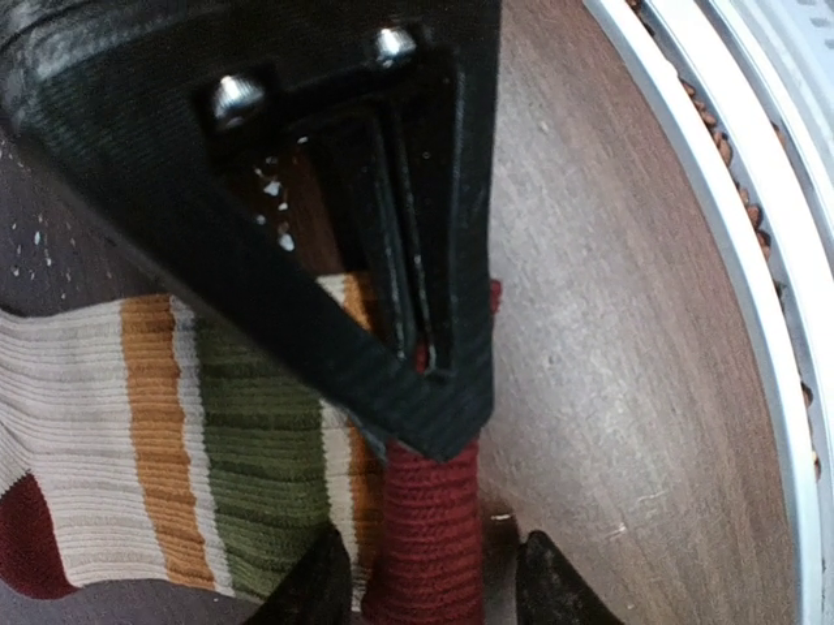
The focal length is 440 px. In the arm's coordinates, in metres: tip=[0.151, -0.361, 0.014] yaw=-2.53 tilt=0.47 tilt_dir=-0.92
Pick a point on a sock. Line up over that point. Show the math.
Sock: pixel (426, 580)
Going straight down, the gripper lands at: (432, 553)
Offset right in the image ~ -0.001 m
Offset up in the image ~ 0.003 m
Image right, in the arm's axes = (cos(yaw), sin(yaw)) = (cos(-2.53), sin(-2.53)) = (-0.819, -0.574)
Image up, in the arm's axes = (-sin(yaw), cos(yaw)) = (0.574, -0.819)
Move = offset right * image right + offset up * image up = -0.001 * (-0.819, -0.574) + 0.003 * (0.574, -0.819) = (0.003, -0.002) m
Goal = tip + move = (0.151, -0.361) + (0.003, -0.002) = (0.154, -0.363) m
Length of the move = sqrt(0.003**2 + (-0.002)**2) = 0.004 m
Lined up before moving (within 0.02 m)? 0.004 < 0.02, so yes
